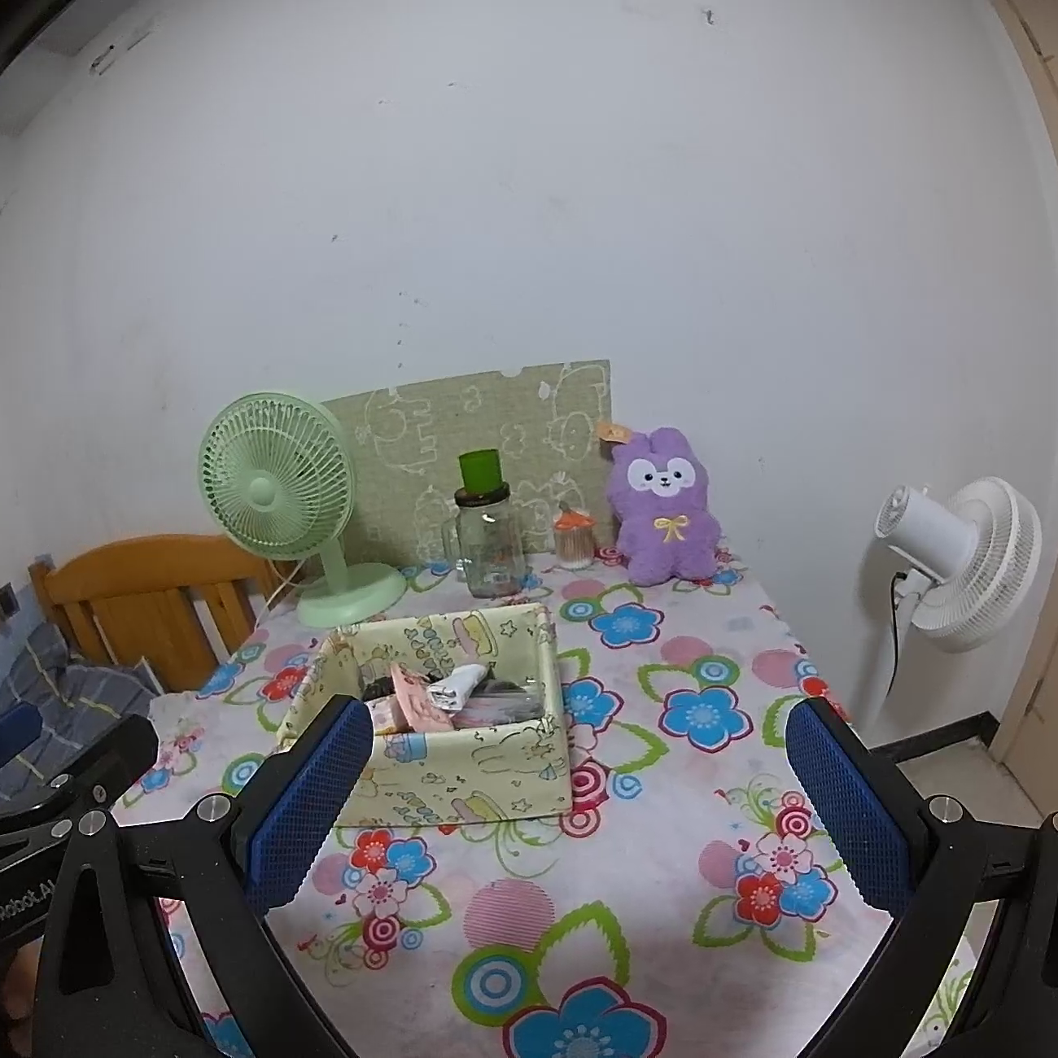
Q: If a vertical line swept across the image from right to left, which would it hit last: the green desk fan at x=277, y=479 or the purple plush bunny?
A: The green desk fan
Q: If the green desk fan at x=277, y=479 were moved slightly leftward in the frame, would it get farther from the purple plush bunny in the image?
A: Yes
